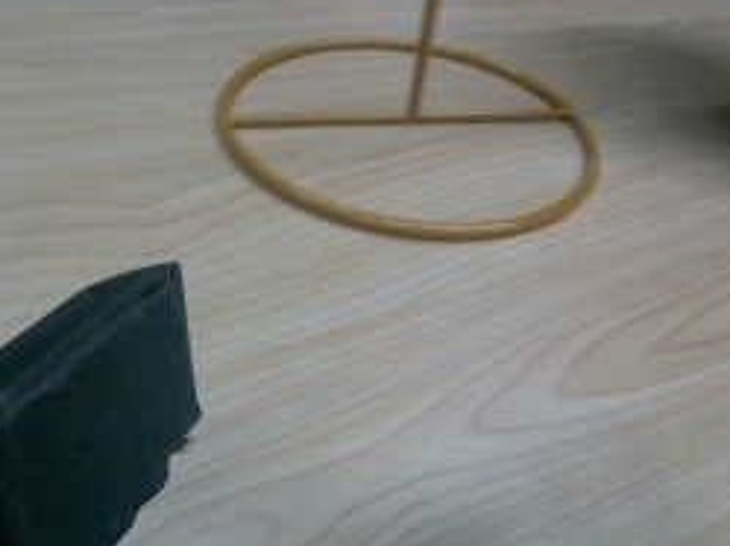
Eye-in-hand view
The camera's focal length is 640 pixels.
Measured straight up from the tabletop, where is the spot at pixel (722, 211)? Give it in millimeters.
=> 0 mm.
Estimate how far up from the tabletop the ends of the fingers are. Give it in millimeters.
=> 55 mm.
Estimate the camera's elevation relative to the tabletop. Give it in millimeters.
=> 133 mm.
